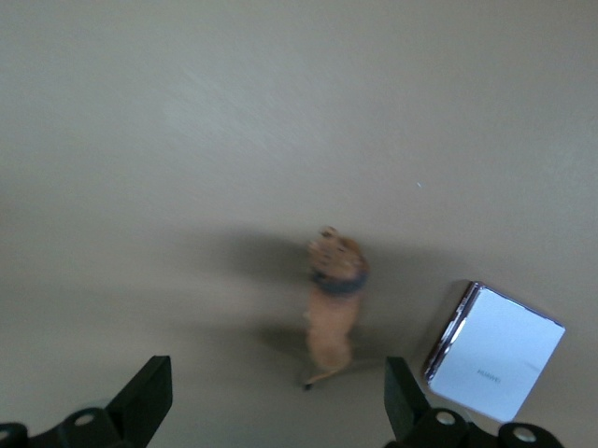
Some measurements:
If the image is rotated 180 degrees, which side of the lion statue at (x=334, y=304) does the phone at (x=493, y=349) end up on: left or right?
left
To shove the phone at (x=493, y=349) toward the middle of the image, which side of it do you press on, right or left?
right
